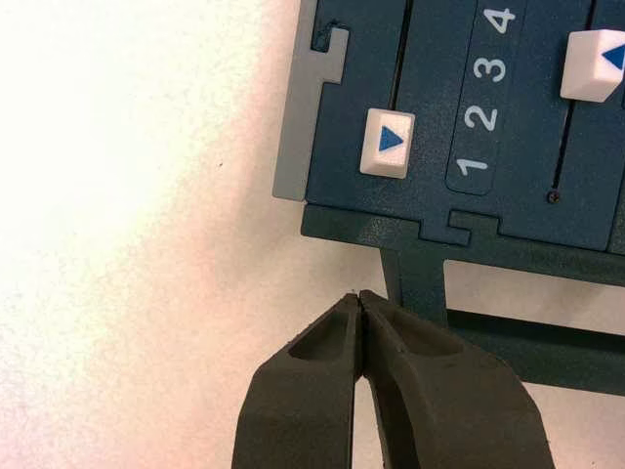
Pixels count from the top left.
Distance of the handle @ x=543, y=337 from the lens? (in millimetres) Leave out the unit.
141
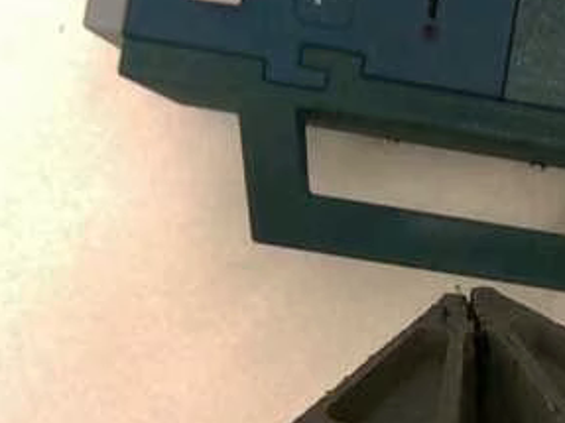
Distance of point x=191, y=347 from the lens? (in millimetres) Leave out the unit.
316
